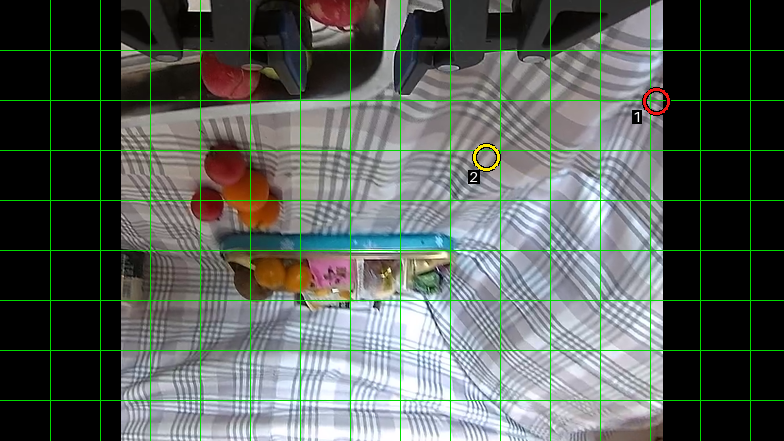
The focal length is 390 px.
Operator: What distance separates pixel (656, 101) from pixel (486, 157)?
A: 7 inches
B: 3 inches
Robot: A
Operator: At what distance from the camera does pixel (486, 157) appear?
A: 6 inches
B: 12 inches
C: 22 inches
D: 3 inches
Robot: B
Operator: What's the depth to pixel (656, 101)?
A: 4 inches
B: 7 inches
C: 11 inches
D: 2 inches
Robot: C
